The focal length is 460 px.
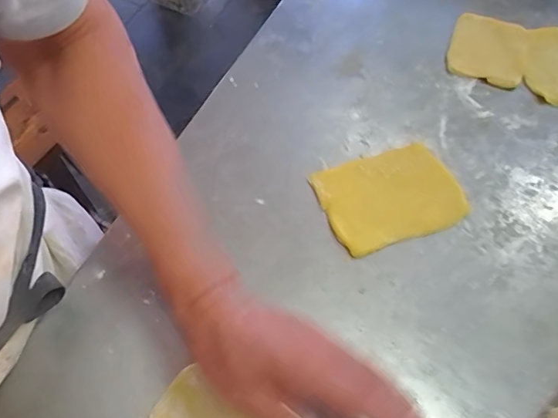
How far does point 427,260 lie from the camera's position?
17.65 inches

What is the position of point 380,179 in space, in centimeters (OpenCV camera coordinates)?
(11.0, -3.2, 49.6)

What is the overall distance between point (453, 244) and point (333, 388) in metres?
0.244

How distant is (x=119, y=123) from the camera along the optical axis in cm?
33.0

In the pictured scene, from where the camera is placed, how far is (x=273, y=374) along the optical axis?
0.281m

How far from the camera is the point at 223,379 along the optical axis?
11.20 inches

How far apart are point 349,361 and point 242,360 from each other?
2.70 inches

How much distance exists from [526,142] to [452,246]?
189 millimetres

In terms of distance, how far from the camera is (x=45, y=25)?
303 millimetres

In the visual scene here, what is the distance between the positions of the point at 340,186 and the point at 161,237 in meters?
0.225

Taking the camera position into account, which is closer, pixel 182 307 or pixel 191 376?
pixel 182 307

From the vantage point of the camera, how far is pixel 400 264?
0.443 meters

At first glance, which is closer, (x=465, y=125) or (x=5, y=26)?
(x=5, y=26)

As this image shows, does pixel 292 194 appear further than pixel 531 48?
No

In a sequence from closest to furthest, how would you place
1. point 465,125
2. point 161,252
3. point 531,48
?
point 161,252
point 465,125
point 531,48

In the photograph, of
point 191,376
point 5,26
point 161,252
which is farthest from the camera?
point 191,376

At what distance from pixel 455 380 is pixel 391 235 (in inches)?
5.55

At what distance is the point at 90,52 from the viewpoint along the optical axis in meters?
0.327

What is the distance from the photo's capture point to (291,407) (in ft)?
0.901

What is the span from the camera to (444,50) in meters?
0.624

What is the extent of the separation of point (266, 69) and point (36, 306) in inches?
14.93

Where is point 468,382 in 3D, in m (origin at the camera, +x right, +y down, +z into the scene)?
(0.162, 0.149, 0.393)

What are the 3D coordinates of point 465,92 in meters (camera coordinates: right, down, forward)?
(0.241, -0.151, 0.592)
